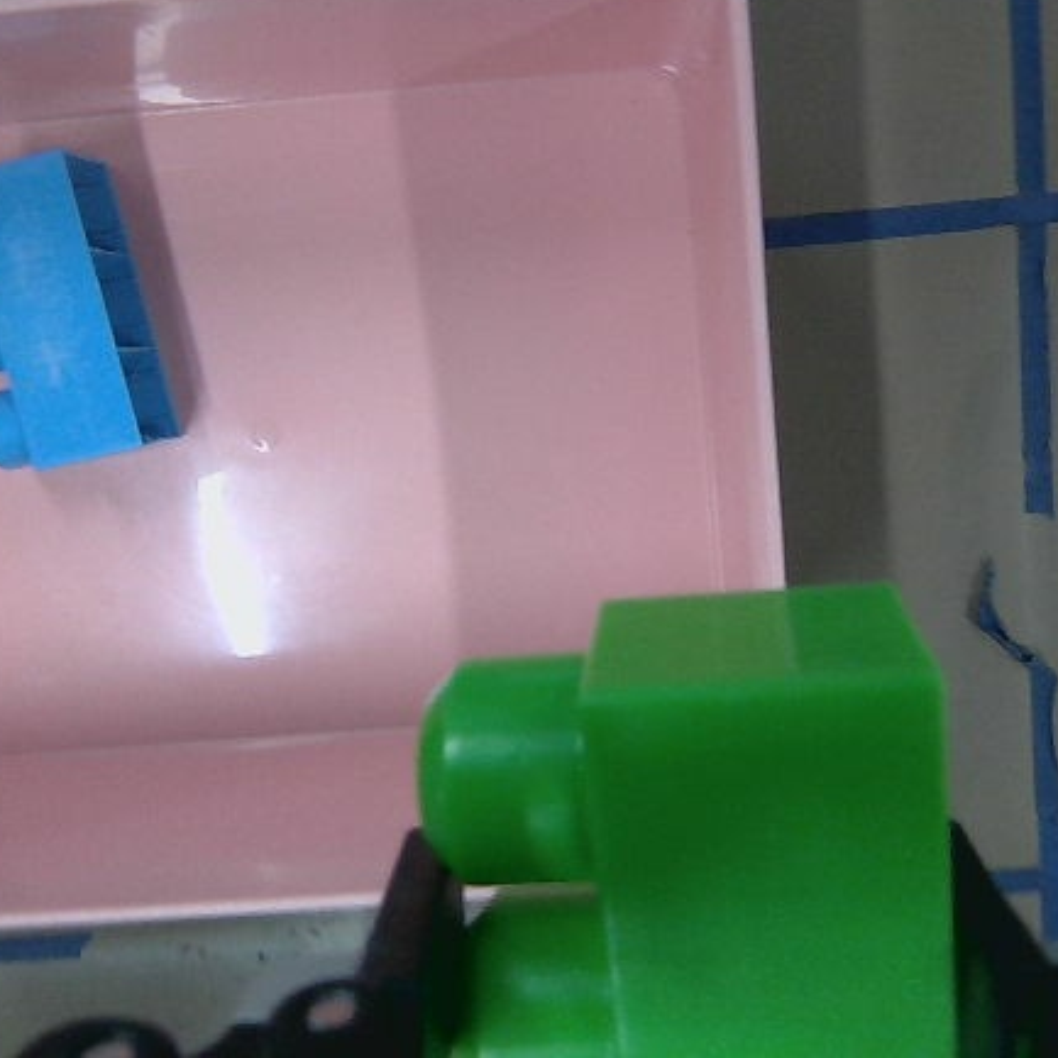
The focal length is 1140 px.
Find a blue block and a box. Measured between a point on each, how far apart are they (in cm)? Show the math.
Blue block: at (54, 318), depth ≈ 35.8 cm
Box: at (438, 196), depth ≈ 38.2 cm
Offset in the image plane ≈ 12.6 cm
Depth offset = 38.2 - 35.8 = 2.4 cm
Total distance = √(offset in the image plane² + depth offset²) = √(12.6² + 2.4²) = 12.8 cm
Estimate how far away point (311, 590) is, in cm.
40.2
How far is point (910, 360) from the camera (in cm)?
38.9
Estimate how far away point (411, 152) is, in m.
0.380
